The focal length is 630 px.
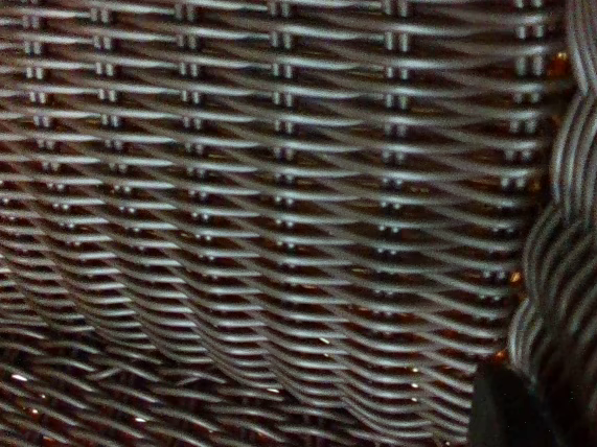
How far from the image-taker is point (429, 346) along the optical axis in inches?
6.60

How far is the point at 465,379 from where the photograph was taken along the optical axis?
16.9cm

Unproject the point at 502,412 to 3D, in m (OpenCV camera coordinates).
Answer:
(0.033, 0.030, 0.103)

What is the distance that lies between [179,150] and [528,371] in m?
0.102

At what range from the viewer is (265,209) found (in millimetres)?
168

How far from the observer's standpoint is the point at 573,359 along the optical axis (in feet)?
0.367

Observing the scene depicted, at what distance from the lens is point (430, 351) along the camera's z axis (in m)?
0.169

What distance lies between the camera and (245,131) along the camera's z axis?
161 millimetres

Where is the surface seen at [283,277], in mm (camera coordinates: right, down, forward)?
(-4, 15, 174)

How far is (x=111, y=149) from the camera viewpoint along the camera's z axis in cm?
17.7

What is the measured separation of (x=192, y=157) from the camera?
0.170 m
